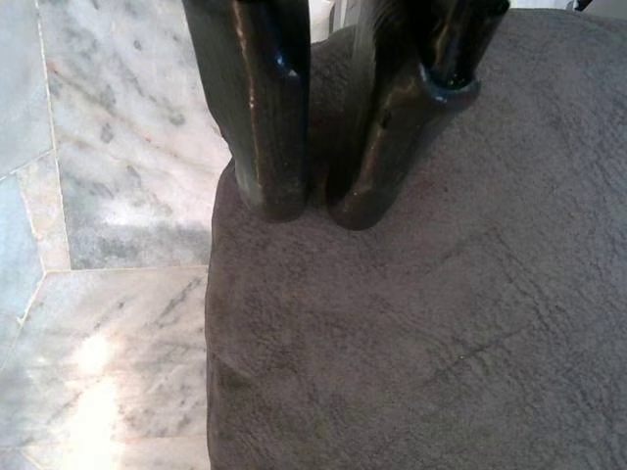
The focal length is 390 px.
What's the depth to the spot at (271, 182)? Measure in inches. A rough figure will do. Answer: around 3 inches
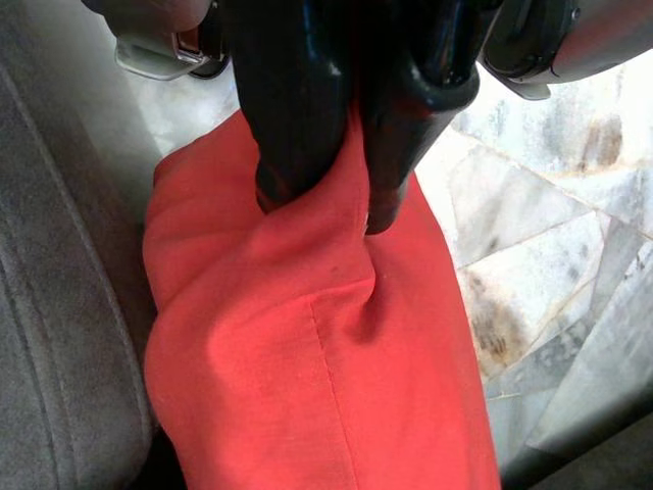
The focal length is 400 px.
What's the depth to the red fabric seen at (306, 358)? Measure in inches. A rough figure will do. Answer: around 3 inches
